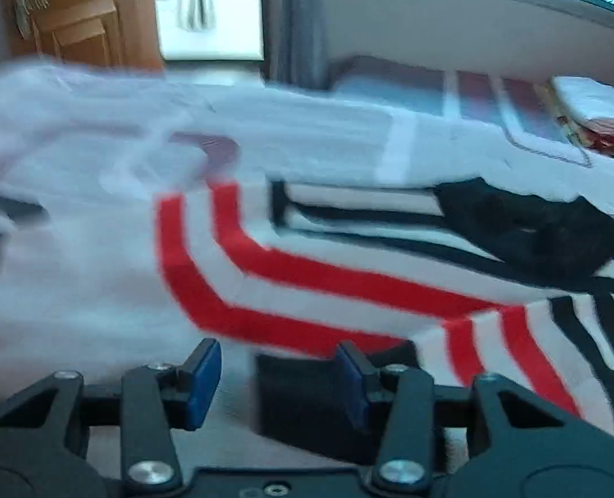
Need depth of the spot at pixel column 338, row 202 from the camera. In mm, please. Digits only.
307
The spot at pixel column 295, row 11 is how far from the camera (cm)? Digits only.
159.5
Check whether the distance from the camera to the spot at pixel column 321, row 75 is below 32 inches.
Nope.
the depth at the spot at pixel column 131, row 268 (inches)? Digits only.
9.8
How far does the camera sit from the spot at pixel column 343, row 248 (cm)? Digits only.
25.3
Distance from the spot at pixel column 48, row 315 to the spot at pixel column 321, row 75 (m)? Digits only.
1.754
